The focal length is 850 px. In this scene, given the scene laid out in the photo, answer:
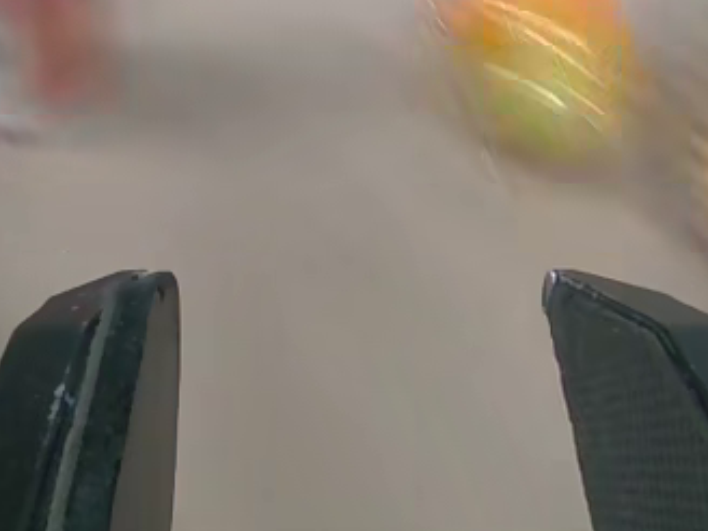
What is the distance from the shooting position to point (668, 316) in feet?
0.270

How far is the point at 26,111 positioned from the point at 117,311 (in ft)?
0.799

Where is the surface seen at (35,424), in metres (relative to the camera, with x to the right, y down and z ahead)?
(-0.024, 0.012, 0.064)

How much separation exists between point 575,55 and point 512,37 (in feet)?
0.098

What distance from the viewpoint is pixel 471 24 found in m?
0.316

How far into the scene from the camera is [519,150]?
0.319m

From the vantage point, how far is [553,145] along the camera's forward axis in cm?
32.3

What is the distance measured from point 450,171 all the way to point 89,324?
0.241m

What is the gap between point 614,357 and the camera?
0.087 meters

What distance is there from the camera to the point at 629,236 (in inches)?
11.73

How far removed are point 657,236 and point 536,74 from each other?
75 mm

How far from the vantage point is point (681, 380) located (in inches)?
2.89

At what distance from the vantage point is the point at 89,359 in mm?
70

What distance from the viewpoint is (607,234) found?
0.971ft

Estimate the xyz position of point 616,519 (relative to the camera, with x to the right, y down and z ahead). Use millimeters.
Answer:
(26, 25, 87)

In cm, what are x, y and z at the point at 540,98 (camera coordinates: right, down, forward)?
(7.0, -6.4, 32.7)
